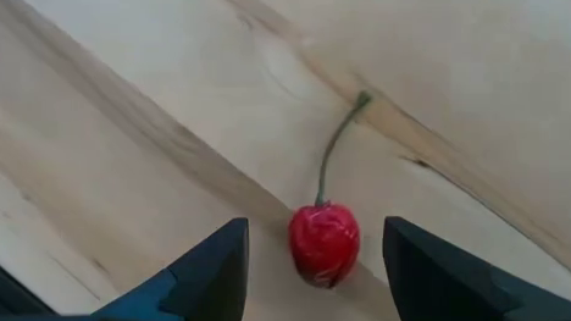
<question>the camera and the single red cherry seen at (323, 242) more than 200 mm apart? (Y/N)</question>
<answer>N.</answer>
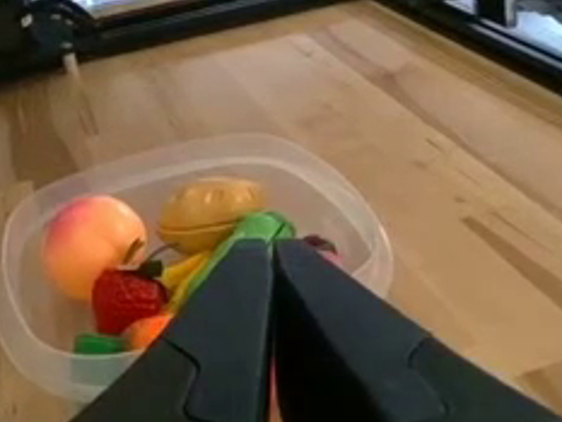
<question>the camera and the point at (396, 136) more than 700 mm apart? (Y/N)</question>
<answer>N.</answer>
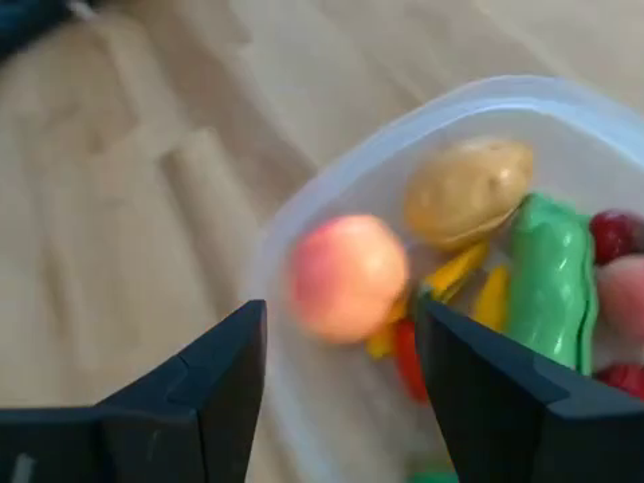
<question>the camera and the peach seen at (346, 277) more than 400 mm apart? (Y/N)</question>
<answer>N.</answer>
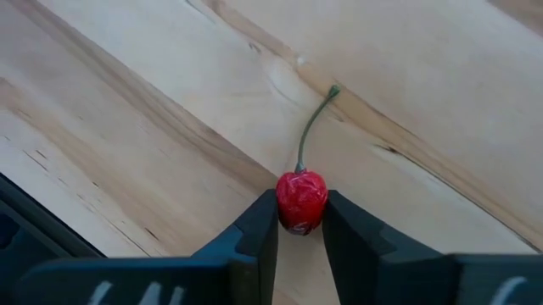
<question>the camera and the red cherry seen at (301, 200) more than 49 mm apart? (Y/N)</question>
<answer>Y.</answer>
